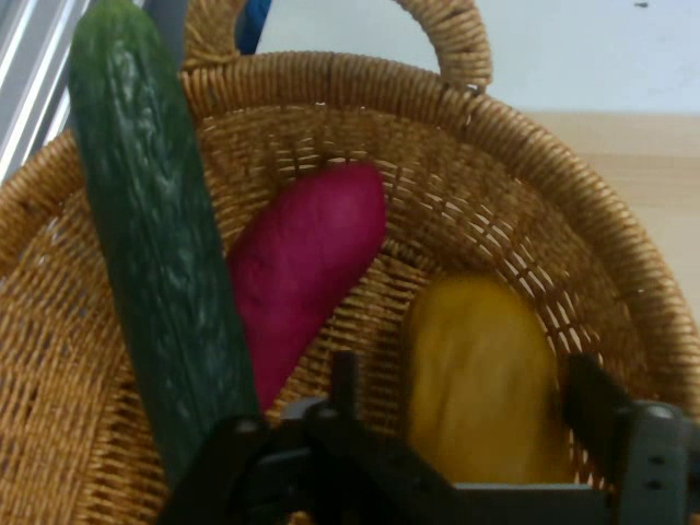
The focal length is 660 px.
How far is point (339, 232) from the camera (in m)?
0.256
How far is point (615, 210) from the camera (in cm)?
21.0
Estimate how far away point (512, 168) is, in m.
0.234
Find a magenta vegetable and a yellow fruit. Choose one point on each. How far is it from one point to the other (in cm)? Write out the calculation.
Magenta vegetable: pixel (302, 269), depth ≈ 25.5 cm
Yellow fruit: pixel (482, 378), depth ≈ 20.7 cm
Offset across the image ≈ 6.9 cm
Depth offset = 25.5 − 20.7 = 4.8 cm
Straight-line distance = √(offset across the image² + depth offset²) = √(6.9² + 4.8²) = 8.4 cm
